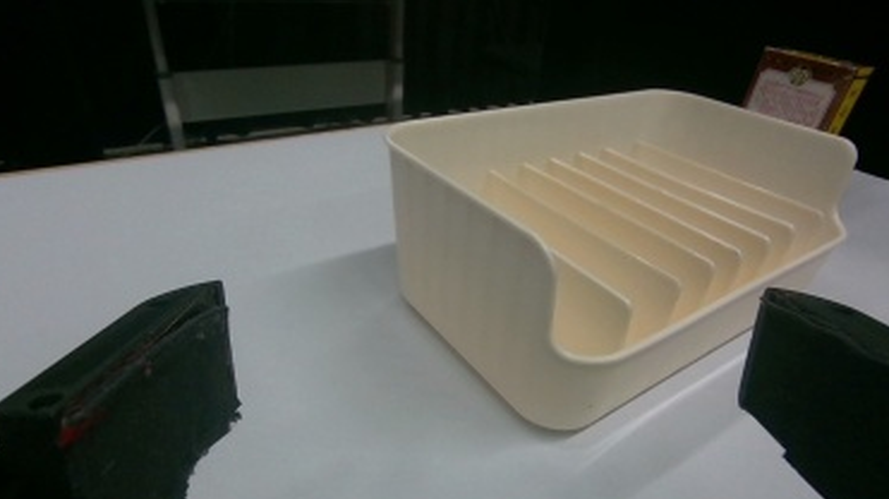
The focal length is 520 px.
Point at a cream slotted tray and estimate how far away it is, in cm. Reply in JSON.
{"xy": [605, 217], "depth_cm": 25.6}
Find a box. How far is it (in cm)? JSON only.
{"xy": [806, 87], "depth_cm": 34.4}
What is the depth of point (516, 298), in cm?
19.1
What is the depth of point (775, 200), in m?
0.298
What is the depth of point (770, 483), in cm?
20.7
